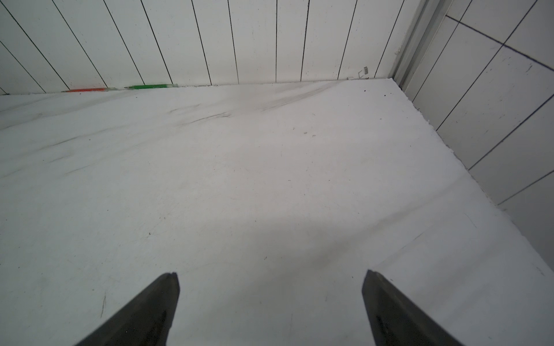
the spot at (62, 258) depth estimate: 18cm
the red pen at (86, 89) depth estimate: 38cm
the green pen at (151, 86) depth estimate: 39cm
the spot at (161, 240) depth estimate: 19cm
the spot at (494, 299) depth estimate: 15cm
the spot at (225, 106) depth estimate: 33cm
